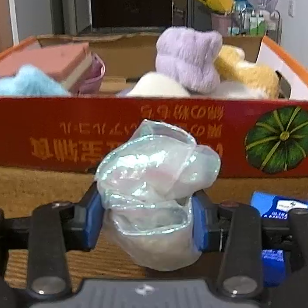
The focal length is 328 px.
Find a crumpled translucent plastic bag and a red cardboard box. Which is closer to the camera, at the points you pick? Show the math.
Crumpled translucent plastic bag: at (158, 174), depth ≈ 12.5 cm
Red cardboard box: at (58, 130), depth ≈ 24.8 cm
Depths: 12.5 < 24.8
Answer: crumpled translucent plastic bag
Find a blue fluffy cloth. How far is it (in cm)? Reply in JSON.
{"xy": [27, 82], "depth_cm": 24.1}
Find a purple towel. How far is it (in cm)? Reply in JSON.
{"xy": [189, 60], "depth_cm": 27.4}
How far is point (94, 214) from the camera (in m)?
0.11
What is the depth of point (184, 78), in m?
0.28
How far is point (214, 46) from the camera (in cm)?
27.2
